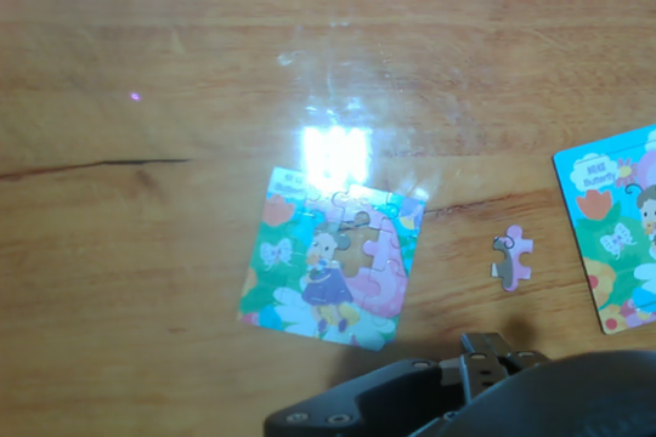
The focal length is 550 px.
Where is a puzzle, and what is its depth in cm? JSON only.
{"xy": [301, 299], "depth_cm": 41.9}
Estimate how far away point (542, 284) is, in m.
0.435
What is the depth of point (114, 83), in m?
0.419
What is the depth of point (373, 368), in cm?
42.2
